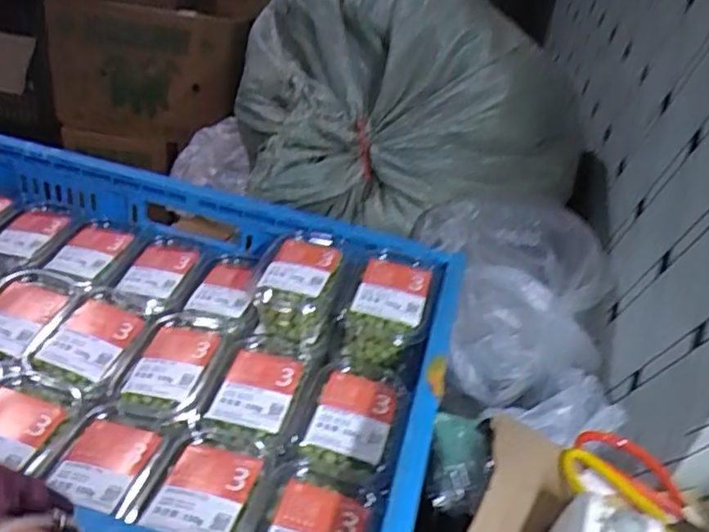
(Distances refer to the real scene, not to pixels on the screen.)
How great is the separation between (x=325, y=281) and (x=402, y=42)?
30.1cm

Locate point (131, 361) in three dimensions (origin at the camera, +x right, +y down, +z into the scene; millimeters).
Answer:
(-196, 84, 559)

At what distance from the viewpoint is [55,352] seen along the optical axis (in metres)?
0.55

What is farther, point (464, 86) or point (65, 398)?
point (464, 86)

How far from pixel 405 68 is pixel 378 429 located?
401 mm

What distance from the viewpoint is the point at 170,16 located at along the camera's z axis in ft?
5.48

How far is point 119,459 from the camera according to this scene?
1.522 ft

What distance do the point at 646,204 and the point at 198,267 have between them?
0.48 m

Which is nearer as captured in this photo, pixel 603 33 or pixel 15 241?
pixel 15 241

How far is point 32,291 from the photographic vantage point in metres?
0.62

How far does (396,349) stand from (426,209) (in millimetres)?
245

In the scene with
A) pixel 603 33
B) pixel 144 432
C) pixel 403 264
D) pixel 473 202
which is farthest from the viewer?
pixel 603 33

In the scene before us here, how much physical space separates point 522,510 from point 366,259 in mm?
278

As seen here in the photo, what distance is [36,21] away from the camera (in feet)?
7.03

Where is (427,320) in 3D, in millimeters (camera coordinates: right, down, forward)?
(64, 48, 577)

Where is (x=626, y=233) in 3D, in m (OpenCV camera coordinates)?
(0.310, -0.037, 0.761)

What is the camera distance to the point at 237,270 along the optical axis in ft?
2.24

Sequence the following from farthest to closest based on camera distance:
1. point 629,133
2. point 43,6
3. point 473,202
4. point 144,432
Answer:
point 43,6, point 629,133, point 473,202, point 144,432

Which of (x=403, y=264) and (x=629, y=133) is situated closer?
(x=403, y=264)

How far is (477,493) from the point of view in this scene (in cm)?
47.6

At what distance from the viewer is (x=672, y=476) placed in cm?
53.2

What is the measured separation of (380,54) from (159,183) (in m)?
0.32

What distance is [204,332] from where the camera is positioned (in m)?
0.60
